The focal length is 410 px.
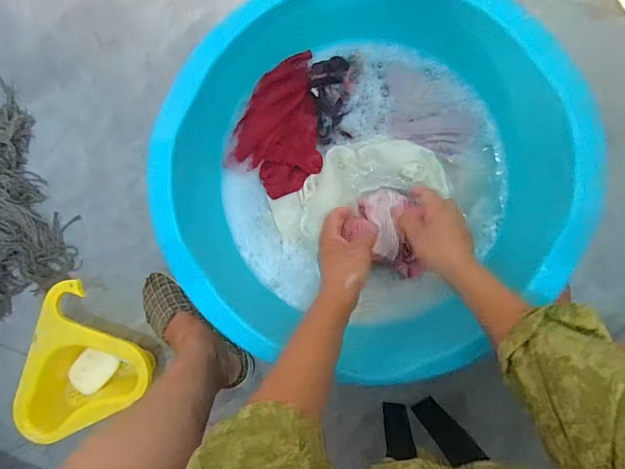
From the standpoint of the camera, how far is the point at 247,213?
590 millimetres

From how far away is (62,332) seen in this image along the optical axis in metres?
0.63

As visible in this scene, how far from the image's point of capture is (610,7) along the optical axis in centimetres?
60.4

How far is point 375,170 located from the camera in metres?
0.56

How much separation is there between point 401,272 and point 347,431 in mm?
284

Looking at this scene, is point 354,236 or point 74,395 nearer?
point 354,236

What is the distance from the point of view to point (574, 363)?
30.1 cm

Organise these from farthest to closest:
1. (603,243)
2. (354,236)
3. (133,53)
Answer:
1. (133,53)
2. (603,243)
3. (354,236)

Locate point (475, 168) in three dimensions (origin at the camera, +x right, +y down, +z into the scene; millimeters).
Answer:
(219, -89, 550)

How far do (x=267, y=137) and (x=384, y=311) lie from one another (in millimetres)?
292

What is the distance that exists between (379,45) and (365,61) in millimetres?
27

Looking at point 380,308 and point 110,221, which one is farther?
point 110,221

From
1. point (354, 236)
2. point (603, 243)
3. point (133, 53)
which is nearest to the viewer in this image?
point (354, 236)

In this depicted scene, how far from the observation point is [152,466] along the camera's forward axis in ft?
1.15

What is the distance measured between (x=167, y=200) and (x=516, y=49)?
41.5 cm

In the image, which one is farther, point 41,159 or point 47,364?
point 41,159

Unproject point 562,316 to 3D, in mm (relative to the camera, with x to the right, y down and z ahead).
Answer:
(209, 68, 341)

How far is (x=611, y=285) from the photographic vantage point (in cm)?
60.5

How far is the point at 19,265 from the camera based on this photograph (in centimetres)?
69.7

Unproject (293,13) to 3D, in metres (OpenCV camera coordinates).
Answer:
(-0.023, -0.265, 0.489)

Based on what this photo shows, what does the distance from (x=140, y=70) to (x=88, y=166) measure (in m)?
0.18

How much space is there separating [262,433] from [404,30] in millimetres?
485

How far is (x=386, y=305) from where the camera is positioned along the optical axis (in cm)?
55.0
